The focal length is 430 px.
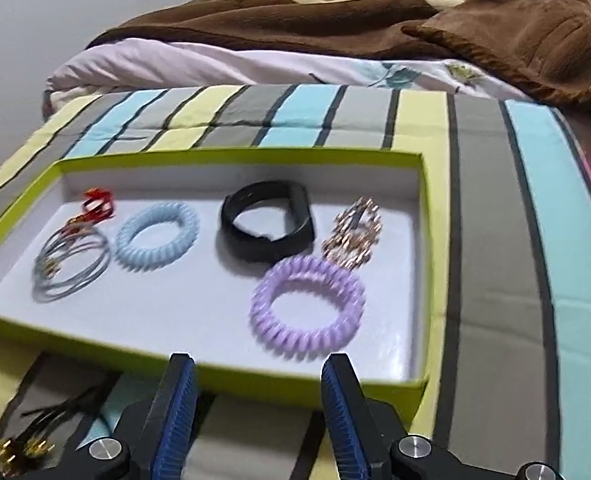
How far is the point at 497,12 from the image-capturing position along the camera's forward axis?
571 millimetres

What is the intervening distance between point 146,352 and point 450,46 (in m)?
0.561

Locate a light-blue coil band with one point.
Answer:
(158, 235)

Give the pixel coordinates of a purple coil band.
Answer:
[306,305]

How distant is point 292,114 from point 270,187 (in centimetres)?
11.9

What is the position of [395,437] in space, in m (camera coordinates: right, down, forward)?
(0.022, 0.041, 0.082)

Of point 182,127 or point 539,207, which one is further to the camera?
point 182,127

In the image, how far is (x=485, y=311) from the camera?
0.196m

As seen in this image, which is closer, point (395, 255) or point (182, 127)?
point (395, 255)

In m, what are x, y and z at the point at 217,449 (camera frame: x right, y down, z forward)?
(-0.031, 0.087, 0.161)

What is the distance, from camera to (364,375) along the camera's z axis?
179 mm

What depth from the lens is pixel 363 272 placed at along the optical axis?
0.224m

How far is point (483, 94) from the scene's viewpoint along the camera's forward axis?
474mm

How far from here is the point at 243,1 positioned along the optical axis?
30.14 inches

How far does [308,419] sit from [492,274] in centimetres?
12.3

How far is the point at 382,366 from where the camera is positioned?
0.182 metres

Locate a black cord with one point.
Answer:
[30, 444]

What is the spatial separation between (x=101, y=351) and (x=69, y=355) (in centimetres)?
3.7

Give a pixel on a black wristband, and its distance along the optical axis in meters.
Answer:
(270, 218), 0.264 meters

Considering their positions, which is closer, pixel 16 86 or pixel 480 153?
pixel 480 153

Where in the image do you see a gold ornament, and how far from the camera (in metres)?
(357, 224), 0.239 metres

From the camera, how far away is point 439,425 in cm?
15.9
